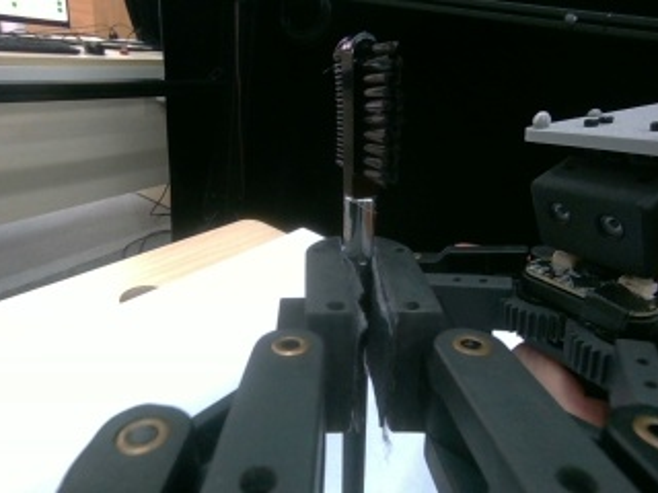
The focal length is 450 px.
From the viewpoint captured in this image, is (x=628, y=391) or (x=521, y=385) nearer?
(x=521, y=385)

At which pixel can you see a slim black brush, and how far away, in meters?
[367, 107], 0.090 meters

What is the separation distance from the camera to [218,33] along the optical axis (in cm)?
128.3

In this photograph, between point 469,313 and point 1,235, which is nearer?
point 469,313

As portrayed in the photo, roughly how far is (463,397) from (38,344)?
39.9 centimetres

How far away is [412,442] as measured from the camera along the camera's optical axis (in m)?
0.334

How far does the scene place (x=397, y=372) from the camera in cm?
7.9

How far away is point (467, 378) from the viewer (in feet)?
0.210

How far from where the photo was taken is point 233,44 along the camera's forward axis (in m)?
1.295

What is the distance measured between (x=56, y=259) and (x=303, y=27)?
4.049ft

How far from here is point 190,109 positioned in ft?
4.271

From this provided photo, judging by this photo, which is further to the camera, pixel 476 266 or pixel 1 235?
pixel 1 235

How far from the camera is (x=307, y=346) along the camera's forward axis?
7.1 centimetres

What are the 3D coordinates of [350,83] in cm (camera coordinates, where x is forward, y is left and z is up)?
(8.9, -0.4, 3.2)

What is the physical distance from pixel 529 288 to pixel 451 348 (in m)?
0.117

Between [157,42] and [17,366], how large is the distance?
186.6 cm

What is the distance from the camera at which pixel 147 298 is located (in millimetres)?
439

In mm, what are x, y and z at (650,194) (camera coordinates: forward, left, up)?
(142, -100, 16)
